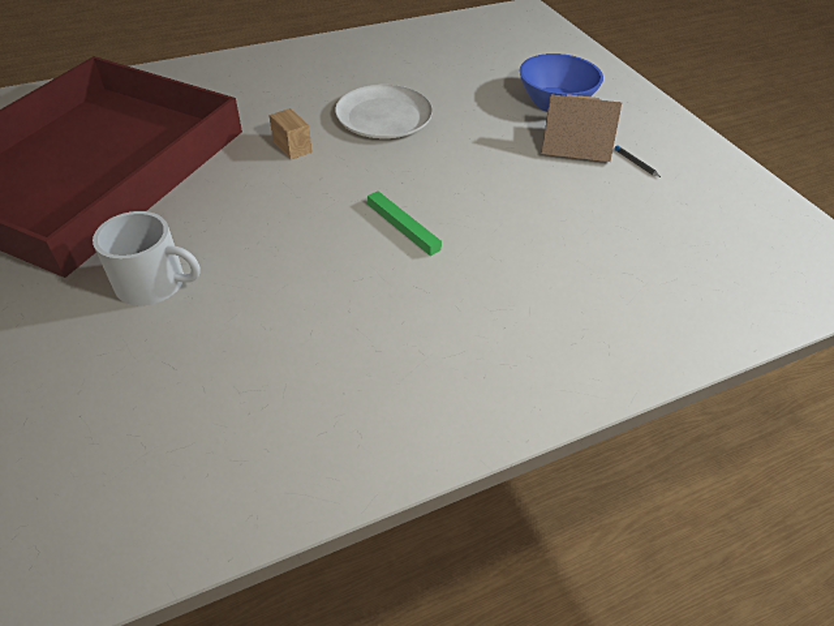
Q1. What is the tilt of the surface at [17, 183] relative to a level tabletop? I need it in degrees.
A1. 0°

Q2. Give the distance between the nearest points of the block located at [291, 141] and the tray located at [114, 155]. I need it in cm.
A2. 6 cm

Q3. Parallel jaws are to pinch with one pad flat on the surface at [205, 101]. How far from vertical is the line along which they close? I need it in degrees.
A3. 90°

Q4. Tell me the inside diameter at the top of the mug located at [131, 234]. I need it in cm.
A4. 7 cm

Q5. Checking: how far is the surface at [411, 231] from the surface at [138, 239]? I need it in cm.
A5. 33 cm

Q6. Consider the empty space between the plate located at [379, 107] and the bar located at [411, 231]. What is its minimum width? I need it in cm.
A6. 13 cm

